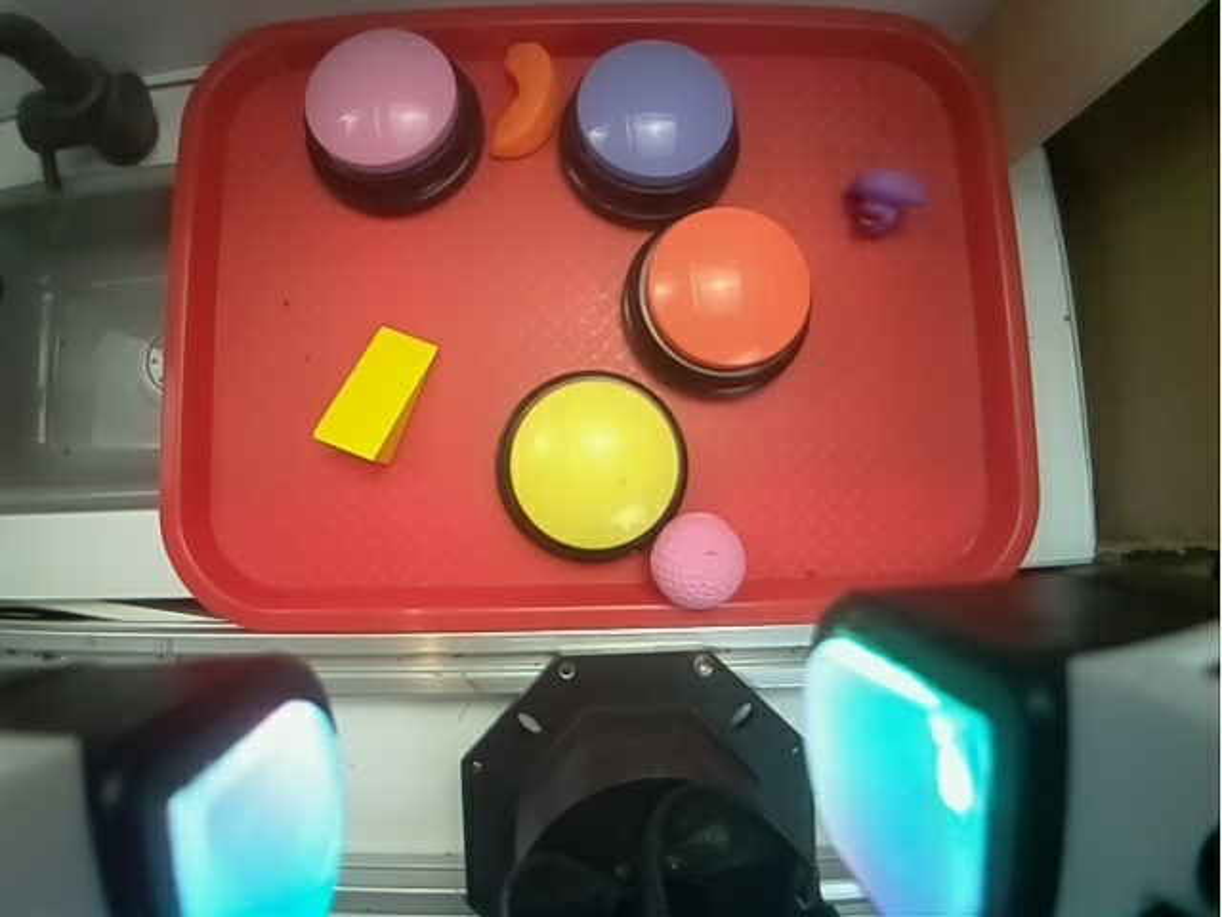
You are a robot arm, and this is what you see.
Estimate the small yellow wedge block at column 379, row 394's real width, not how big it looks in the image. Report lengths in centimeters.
That'd be about 3.3 cm.
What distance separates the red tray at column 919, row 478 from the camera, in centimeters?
About 29.7 cm from the camera.
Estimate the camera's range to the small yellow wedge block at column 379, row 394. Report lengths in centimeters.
The camera is 28.2 cm from the small yellow wedge block at column 379, row 394.
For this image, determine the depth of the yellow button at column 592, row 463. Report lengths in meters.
Close to 0.264 m.
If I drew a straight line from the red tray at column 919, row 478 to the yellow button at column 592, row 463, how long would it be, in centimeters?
approx 16.1 cm
